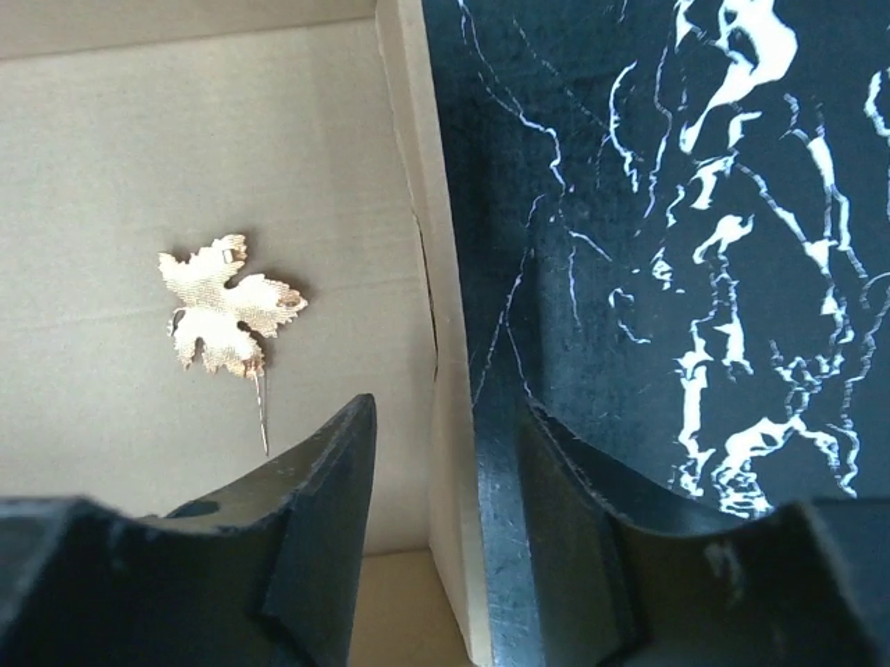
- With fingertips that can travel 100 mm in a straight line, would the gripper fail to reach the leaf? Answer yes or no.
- No
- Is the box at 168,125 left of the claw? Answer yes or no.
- Yes
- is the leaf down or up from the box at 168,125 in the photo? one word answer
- Down
